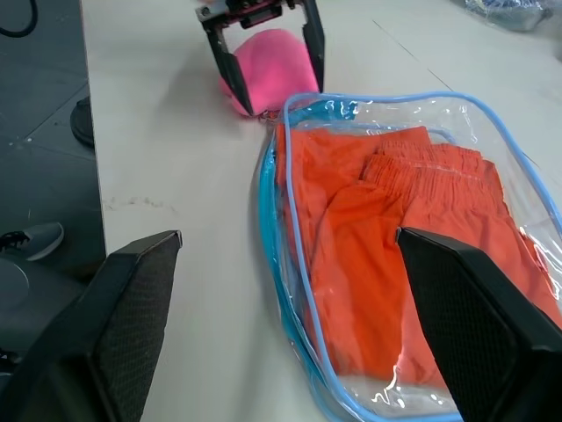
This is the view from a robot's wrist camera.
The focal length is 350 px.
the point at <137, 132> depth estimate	29.6 cm.
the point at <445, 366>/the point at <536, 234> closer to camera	The point at <445, 366>.
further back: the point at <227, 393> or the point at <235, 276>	The point at <235, 276>.
